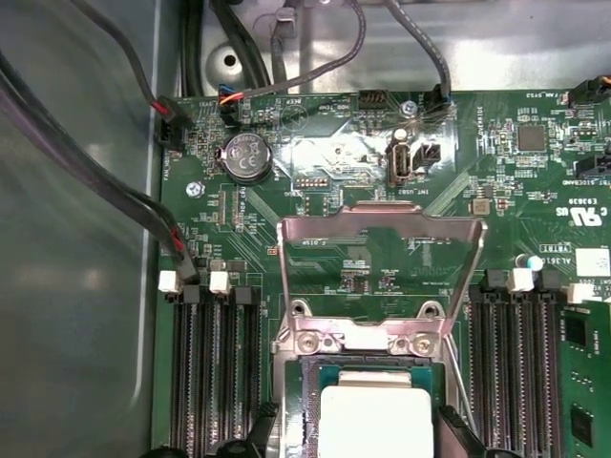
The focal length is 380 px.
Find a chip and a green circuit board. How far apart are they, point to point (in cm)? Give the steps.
Chip: at (531, 135), depth ≈ 16.1 cm
Green circuit board: at (508, 147), depth ≈ 16.2 cm
Gap in the image plane ≈ 1.1 cm
Depth gap = 16.2 - 16.1 = 0.1 cm
Distance = √(gap in the image plane² + depth gap²) = √(1.1² + 0.1²) = 1.1 cm
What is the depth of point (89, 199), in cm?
12.5
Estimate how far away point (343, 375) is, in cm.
15.2
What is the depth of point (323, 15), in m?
0.188
